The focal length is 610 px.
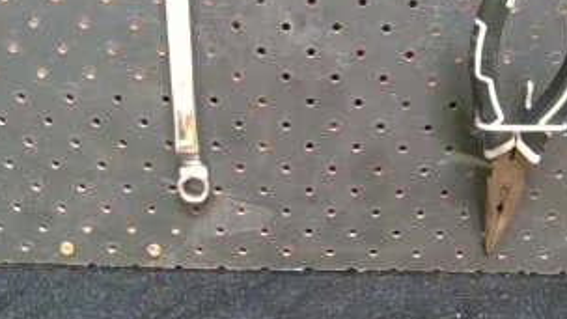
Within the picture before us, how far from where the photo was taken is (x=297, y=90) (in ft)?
1.092

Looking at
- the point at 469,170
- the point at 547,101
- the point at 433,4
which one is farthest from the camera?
the point at 469,170

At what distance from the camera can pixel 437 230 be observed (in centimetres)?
35.9

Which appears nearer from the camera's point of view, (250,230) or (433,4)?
(433,4)

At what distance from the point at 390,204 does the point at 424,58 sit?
0.087 m

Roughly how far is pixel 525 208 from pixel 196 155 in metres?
0.196

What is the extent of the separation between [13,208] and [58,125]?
0.204 feet

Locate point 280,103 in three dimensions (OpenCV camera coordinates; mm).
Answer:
(-1, -30, 336)

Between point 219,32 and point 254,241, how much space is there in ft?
0.410

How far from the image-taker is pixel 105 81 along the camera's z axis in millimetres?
337

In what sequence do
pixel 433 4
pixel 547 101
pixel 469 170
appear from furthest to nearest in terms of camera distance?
pixel 469 170 > pixel 433 4 > pixel 547 101

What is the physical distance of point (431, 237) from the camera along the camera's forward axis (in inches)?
14.22

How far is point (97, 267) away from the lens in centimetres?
37.9

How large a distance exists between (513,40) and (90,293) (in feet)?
0.910

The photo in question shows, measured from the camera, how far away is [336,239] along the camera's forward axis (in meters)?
0.364

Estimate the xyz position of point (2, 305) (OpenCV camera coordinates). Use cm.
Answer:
(-15.9, 8.3, 35.1)

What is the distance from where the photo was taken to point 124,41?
329mm

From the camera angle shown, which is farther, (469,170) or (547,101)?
(469,170)

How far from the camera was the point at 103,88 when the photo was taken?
338 mm

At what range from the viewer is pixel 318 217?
14.16 inches

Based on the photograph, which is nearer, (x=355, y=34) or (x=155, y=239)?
(x=355, y=34)

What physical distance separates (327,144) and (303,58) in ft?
0.165

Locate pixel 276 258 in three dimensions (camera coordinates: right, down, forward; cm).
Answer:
(-0.3, 6.1, 37.1)
